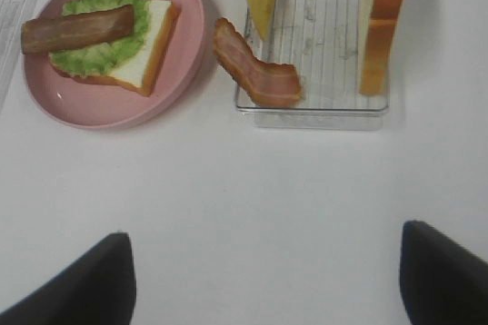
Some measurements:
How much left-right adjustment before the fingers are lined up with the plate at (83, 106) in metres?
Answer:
Maybe 0.179 m to the left.
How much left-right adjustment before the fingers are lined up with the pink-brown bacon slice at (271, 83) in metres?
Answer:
Maybe 0.017 m to the right.
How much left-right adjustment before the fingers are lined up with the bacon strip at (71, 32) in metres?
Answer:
Maybe 0.194 m to the left.
